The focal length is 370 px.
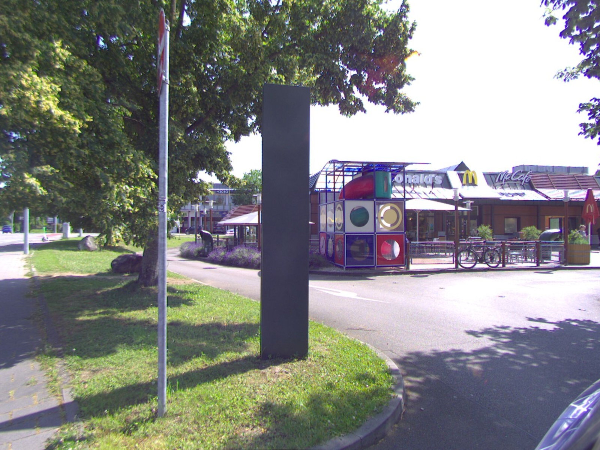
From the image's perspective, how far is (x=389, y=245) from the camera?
55.3ft

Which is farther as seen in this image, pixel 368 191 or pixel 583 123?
pixel 368 191

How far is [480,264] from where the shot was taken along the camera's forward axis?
15.2 m

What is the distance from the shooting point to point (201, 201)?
10748 mm

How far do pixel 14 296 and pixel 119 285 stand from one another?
6.03ft

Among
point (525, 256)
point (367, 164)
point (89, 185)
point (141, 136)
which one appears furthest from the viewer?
point (525, 256)

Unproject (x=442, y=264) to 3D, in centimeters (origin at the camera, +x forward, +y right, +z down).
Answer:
(1505, 563, 152)

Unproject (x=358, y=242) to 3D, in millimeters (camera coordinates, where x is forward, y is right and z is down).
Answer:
(15312, 2362, 686)

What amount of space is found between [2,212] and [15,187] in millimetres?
300

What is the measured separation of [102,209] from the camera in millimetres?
4198

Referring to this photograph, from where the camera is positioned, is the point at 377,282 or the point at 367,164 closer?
the point at 377,282

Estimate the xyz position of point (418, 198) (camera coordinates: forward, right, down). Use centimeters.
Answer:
(2097, 656, -139)

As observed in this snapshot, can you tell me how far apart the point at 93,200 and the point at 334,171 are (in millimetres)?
11409

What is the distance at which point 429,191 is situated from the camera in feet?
81.3

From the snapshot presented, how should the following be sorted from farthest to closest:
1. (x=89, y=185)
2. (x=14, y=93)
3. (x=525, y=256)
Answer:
(x=525, y=256) > (x=89, y=185) > (x=14, y=93)

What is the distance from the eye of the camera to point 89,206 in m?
4.53

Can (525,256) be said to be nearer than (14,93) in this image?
No

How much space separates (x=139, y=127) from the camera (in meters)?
6.92

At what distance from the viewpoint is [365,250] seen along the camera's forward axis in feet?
49.0

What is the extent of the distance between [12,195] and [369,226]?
39.1 ft

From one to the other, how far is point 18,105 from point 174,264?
14560 millimetres

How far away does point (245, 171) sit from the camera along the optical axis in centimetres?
6449

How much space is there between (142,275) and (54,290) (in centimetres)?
172
